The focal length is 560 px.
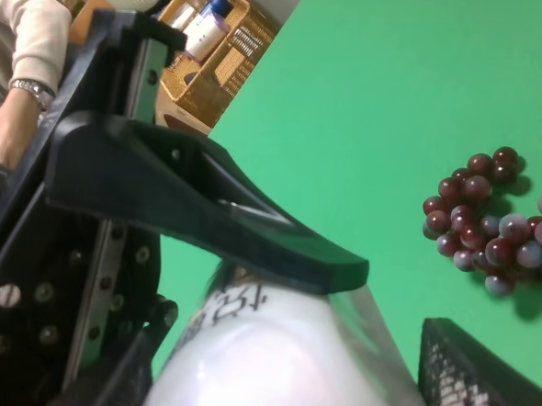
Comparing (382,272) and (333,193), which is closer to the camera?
(382,272)

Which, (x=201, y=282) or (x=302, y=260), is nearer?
(x=302, y=260)

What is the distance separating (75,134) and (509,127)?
0.441 meters

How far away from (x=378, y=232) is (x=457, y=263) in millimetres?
120

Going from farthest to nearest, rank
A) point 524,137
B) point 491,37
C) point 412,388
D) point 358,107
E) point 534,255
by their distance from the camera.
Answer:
point 358,107, point 491,37, point 524,137, point 534,255, point 412,388

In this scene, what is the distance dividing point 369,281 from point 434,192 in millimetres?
100

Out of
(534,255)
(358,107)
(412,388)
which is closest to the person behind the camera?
(412,388)

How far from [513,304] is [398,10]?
38.9cm

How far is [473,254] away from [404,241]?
106mm

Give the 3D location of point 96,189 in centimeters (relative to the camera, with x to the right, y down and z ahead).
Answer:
(-4.0, -0.3, 13.1)

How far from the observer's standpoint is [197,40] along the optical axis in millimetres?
1527

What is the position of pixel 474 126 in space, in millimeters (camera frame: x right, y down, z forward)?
(185, -70, 515)

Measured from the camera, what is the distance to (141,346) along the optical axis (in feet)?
0.344

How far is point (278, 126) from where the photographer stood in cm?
71.3

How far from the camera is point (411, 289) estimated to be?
477mm

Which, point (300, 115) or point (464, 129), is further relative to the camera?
point (300, 115)

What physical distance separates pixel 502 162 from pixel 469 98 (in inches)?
4.13

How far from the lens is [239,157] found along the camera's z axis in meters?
0.739

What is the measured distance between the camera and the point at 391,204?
21.09 inches

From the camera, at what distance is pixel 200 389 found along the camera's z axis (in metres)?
0.087

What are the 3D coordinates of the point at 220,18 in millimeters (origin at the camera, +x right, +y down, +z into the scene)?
(-138, -498, 1522)

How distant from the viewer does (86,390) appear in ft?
0.296

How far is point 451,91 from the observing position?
551 mm
